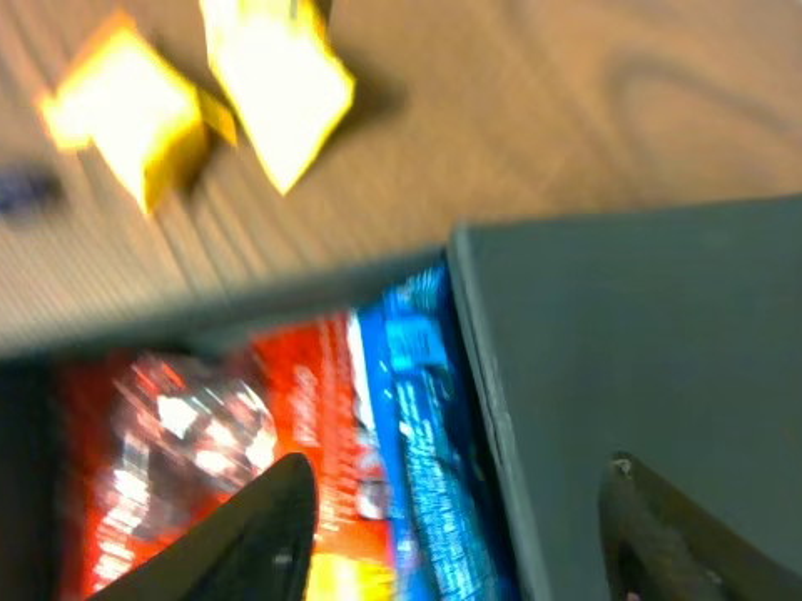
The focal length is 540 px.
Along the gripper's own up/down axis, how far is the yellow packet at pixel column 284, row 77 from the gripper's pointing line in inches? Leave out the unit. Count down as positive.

-2.4

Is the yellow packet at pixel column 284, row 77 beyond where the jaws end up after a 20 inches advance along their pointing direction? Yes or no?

no

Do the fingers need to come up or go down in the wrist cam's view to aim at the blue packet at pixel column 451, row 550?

down

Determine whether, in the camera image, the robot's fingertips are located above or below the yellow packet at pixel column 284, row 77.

below

